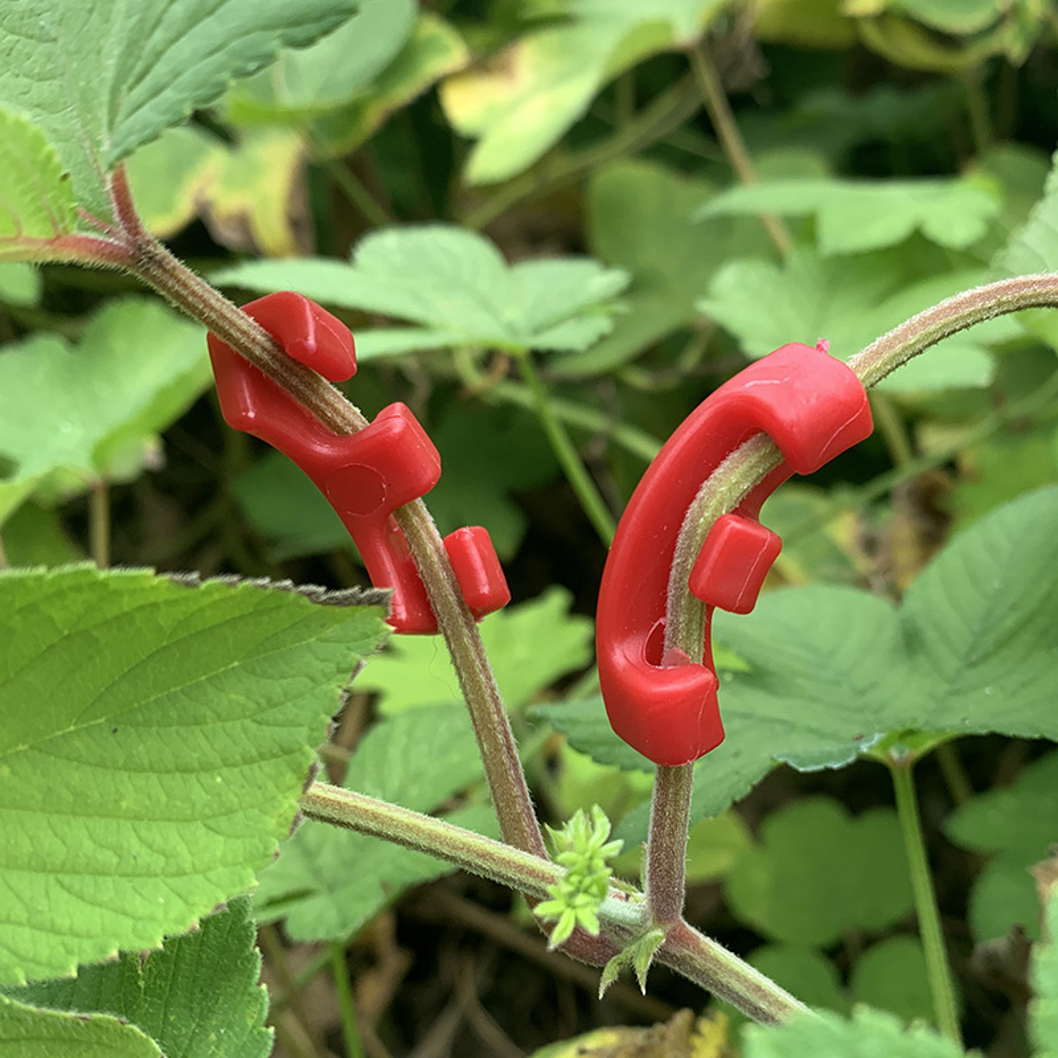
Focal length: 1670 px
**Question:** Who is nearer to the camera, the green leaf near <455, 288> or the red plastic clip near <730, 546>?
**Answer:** red plastic clip

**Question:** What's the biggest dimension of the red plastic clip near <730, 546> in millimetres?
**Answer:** 32

